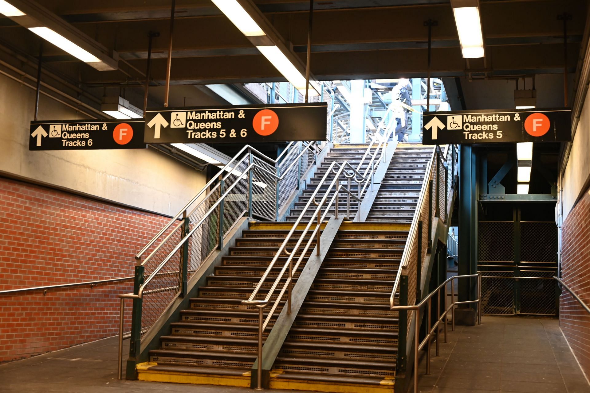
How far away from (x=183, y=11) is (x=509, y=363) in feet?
20.4

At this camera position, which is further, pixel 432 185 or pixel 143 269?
pixel 432 185

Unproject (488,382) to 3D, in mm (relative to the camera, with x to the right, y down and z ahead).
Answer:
(2263, 2175, 7238)

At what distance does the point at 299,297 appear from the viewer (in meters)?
8.60

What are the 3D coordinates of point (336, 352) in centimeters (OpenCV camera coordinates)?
(52, 195, 774)

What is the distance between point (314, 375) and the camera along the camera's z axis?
734cm

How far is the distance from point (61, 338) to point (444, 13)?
289 inches

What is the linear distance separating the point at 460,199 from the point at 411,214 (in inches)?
76.3

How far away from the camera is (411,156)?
16188 millimetres

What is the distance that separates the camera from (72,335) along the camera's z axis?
391 inches

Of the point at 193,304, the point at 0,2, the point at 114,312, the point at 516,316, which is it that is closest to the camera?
the point at 0,2

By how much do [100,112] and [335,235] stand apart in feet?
14.7

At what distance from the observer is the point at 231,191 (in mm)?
11031

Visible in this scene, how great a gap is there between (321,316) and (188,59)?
14.7ft

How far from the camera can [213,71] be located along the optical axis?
9672 mm

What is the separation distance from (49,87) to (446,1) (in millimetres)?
5871

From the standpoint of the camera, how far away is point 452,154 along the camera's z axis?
13742 mm

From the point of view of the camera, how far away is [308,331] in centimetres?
812

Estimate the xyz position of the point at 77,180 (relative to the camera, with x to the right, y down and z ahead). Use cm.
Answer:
(-351, -26, 999)

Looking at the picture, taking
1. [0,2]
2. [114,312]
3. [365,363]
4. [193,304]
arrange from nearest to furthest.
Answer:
[0,2], [365,363], [193,304], [114,312]

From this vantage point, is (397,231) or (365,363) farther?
(397,231)

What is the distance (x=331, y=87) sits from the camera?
2444 cm

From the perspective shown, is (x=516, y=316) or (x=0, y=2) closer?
(x=0, y=2)
